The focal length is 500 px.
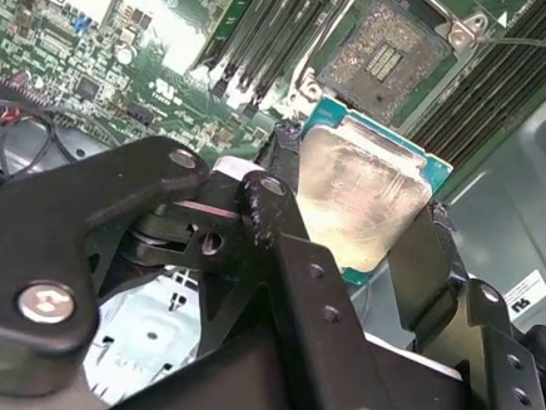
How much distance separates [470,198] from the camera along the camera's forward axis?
0.980 ft

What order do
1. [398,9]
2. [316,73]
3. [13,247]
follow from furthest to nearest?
1. [316,73]
2. [398,9]
3. [13,247]

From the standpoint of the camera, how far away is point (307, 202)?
5.80 inches

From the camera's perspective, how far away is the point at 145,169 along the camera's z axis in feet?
0.32

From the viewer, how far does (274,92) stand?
0.959ft

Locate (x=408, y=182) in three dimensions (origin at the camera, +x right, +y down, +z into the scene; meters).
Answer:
(0.039, -0.007, 0.142)

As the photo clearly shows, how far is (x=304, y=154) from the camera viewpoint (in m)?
0.14

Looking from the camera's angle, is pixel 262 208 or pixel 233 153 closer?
pixel 262 208

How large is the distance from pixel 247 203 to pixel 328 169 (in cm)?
4.1

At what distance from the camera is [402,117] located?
0.955ft

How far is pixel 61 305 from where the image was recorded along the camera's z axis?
64 mm

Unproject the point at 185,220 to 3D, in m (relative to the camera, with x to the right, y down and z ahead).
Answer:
(-0.018, 0.003, 0.104)

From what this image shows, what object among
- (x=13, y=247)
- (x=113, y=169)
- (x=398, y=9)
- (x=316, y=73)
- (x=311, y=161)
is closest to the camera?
(x=13, y=247)

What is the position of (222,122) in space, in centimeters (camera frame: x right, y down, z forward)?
(-3.0, -5.0, 30.7)

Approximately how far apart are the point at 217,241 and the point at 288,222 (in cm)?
1.8

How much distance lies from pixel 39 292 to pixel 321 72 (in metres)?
0.24

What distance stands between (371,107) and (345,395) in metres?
0.24

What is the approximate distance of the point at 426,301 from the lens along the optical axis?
0.12 meters

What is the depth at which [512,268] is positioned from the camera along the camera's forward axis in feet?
0.77

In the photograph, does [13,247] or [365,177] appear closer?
[13,247]

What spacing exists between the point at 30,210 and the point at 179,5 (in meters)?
0.23

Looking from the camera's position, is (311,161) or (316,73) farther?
(316,73)

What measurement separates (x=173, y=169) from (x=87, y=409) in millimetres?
51
